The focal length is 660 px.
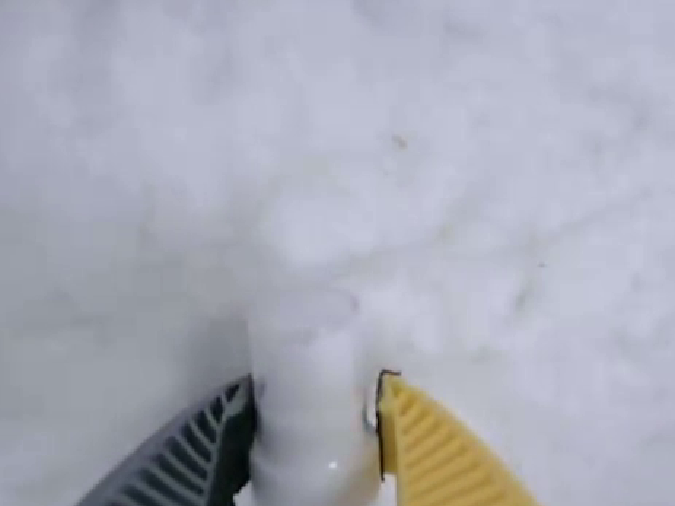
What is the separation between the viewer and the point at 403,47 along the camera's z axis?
0.133 meters

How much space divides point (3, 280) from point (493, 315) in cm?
10.4

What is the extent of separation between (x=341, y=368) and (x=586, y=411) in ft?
0.199

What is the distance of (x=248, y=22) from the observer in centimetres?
13.2

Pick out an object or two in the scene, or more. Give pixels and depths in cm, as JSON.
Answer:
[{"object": "white table", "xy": [560, 159], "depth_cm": 13.7}]

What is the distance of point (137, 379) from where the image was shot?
14.2 centimetres

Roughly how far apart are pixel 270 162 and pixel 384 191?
0.024 m

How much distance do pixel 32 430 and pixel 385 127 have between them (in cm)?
10.0

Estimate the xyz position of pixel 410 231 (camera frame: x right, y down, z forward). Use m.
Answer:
(0.015, -0.005, 0.138)

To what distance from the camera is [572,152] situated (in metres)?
0.137

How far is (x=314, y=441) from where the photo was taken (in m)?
0.120

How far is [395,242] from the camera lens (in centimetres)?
13.8

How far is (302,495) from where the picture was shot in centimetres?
12.3

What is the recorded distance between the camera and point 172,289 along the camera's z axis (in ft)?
0.456

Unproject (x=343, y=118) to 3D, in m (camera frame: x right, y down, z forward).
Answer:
(0.001, -0.027, 0.135)
